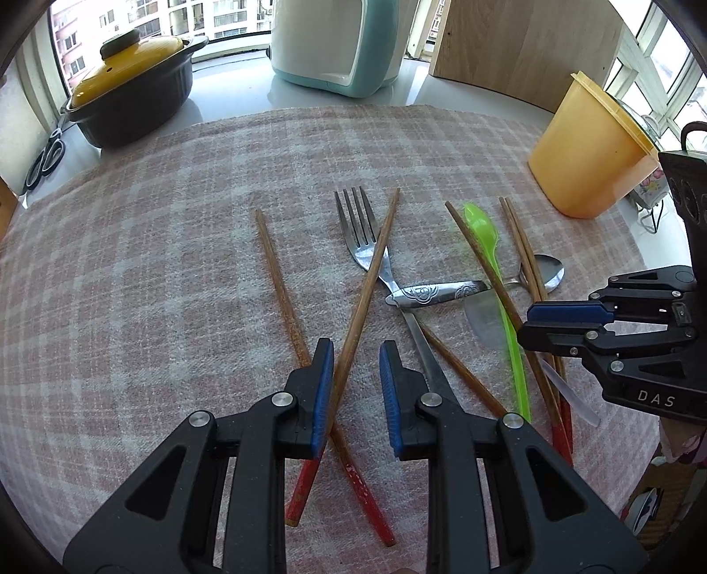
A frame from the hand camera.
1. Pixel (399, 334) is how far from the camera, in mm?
151 mm
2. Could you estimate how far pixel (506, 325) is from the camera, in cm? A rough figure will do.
15 cm
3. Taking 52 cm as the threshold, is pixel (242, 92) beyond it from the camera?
No
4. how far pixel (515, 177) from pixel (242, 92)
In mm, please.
320 mm
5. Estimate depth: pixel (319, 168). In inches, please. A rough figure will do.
8 in
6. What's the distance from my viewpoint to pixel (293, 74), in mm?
236 mm
